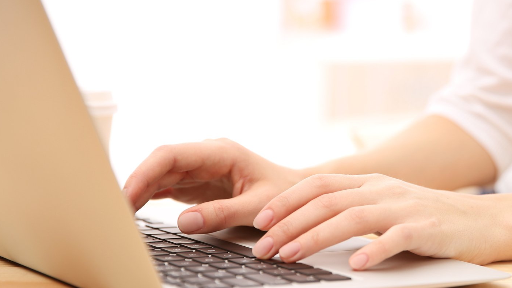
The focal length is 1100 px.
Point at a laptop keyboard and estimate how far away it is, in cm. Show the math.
Position in the image: (219, 263)
Edge pixels: (143, 239), (350, 278)
Size in the image = √((350 − 143)² + (278 − 239)²) = 211 px
Actual size ≈ 14.1 cm
Depth = focal length × actual size / size in the image = 1100 × 14.1 / 211 = 73.5 cm
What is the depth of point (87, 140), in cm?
62.7
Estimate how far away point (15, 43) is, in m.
0.644
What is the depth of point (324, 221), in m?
0.765
